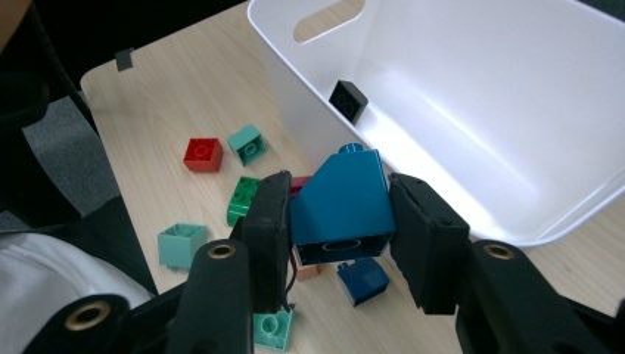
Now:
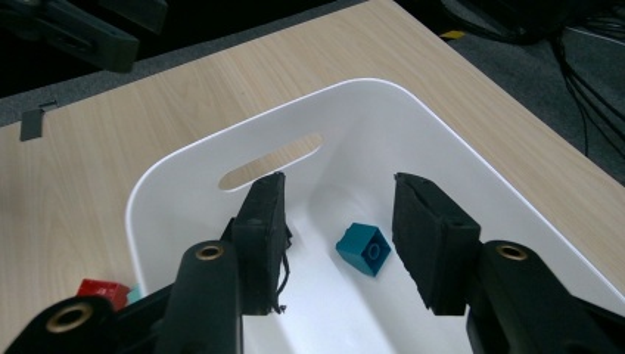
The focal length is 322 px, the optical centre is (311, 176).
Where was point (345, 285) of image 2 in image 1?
[391, 129]
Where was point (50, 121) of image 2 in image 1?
[137, 57]
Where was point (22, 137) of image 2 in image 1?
[119, 69]
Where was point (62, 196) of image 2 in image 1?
[158, 101]
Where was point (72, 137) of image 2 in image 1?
[156, 64]
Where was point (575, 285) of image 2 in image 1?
[562, 28]
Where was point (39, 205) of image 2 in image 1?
[141, 109]
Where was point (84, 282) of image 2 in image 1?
[191, 140]
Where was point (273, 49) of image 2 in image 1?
out of view
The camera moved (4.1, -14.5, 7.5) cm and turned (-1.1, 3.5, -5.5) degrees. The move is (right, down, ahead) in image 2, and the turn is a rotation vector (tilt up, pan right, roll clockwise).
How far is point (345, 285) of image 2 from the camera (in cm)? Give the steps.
Match in image 1: (391, 129)
Lens distortion: small
Without the rotation = (391, 129) rotated by (1.1, -3.5, 5.5) degrees = (375, 130)
Disparity in y = 130 - 285 = -155 px
Pixels from centre = 130 - 176 = -46 px
Depth = (focal length * move down - pixels from centre * move ahead) / disparity = (322 * (-14.5) - (-46) * 7.5) / (-155) = (-4669 - (-345)) / (-155) = -4324 / (-155) = 27.9 cm
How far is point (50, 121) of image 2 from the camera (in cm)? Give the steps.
Match in image 1: (137, 57)
Lens distortion: small
Without the rotation = (137, 57) rotated by (1.1, -3.5, 5.5) degrees = (122, 28)
Disparity in y = 28 - 121 = -93 px
Pixels from centre = 28 - 176 = -148 px
Depth = (focal length * move down - pixels from centre * move ahead) / disparity = (322 * (-14.5) - (-148) * 7.5) / (-93) = (-4669 - (-1110)) / (-93) = -3559 / (-93) = 38.3 cm
